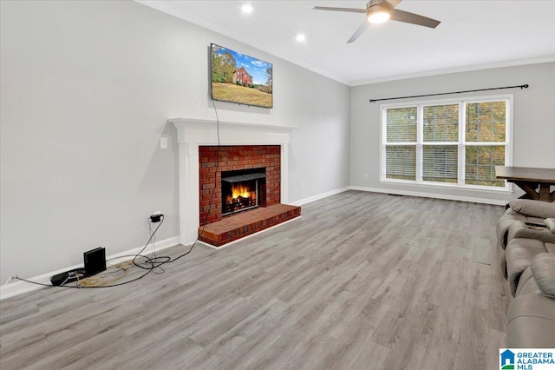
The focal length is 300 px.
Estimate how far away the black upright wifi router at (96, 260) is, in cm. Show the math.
Edge pixels: (94, 248), (94, 275)
Real size: about 24.5 cm
Size in pixels = 275 - 248 = 27 px
Distance from the camera = focal length * real size / size in pixels = 300 * 24.5 / 27 = 272.2 cm
